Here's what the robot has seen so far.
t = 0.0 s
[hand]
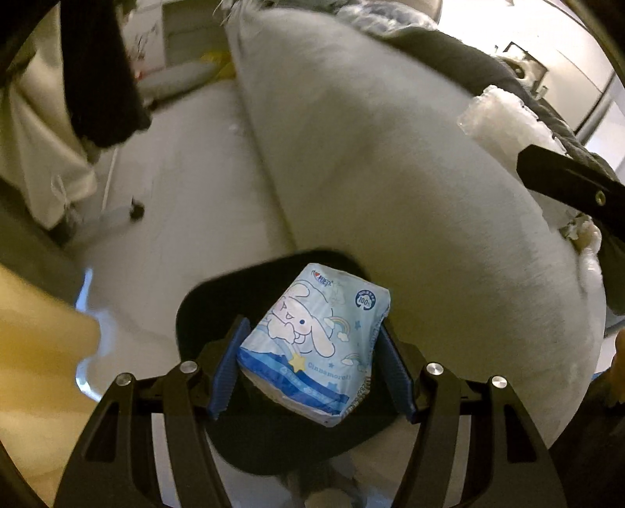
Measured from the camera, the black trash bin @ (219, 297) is 23 centimeters away.
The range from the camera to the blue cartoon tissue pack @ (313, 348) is 10 centimeters.
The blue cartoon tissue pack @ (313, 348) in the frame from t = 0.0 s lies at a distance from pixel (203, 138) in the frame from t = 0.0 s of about 85 centimeters.
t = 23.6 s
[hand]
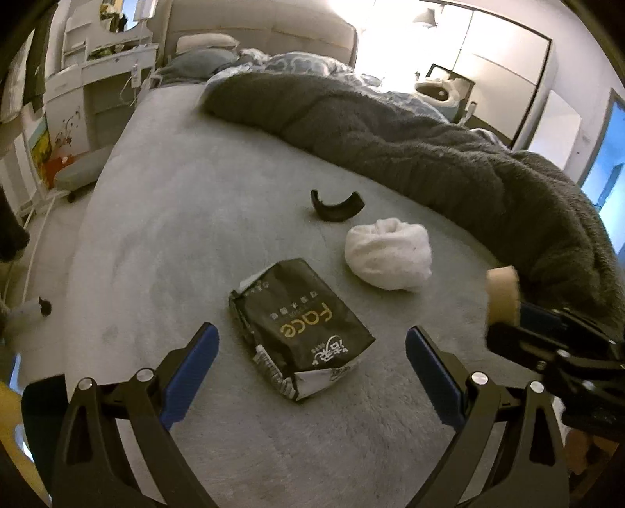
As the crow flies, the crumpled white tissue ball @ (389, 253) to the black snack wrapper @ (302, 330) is 8 centimeters.
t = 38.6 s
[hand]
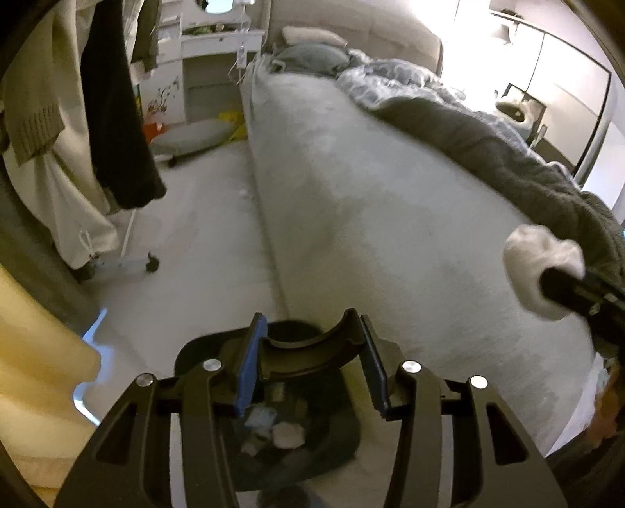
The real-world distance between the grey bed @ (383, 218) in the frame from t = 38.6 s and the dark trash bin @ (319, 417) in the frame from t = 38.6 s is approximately 43 centimeters.
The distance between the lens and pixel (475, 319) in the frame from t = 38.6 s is 18 centimeters.
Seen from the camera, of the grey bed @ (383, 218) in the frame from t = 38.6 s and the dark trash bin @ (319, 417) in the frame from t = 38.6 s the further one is the dark trash bin.
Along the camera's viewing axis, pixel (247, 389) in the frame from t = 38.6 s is 7 centimeters out.
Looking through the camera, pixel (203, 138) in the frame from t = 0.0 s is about 71 centimeters away.
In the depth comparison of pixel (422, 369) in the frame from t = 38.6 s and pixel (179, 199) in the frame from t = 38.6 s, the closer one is pixel (422, 369) in the frame from t = 38.6 s.
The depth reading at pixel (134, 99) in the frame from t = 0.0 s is 26 centimeters.
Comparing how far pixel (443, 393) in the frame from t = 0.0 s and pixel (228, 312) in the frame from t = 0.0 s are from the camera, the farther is pixel (228, 312) in the frame from t = 0.0 s.
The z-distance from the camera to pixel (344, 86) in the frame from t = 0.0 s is 25 centimeters.
